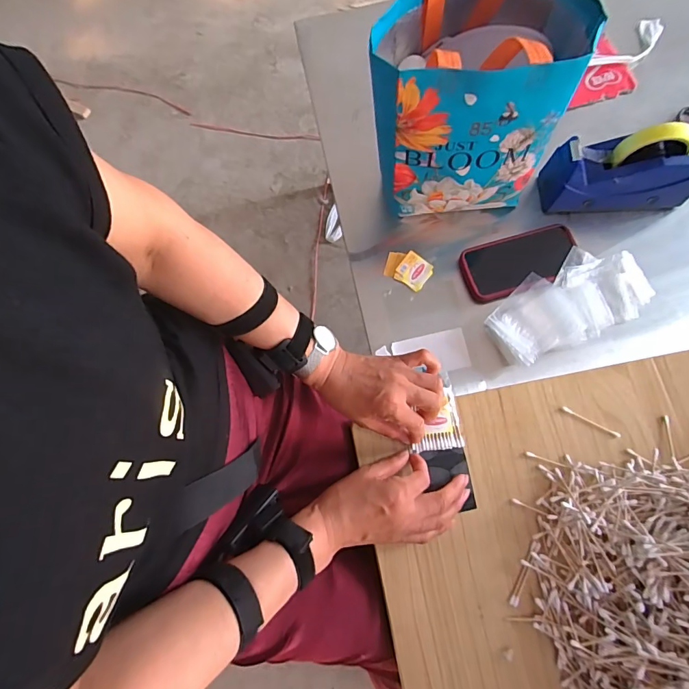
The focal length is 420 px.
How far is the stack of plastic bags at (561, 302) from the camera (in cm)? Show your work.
Edges: (497, 346), (636, 262)
True span ≈ 23.3 cm
Span in the image = √((636 − 497)² + (346 − 262)²) = 162 px
Distance from the camera = focal length × true span / span in the image = 420 × 23.3 / 162 = 60.4 cm
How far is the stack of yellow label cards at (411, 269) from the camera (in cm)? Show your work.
Edges: (388, 254), (430, 277)
True span ≈ 7.4 cm
Span in the image = √((430 − 388)² + (277 − 254)²) = 48 px
Distance from the camera = focal length × true span / span in the image = 420 × 7.4 / 48 = 64.8 cm
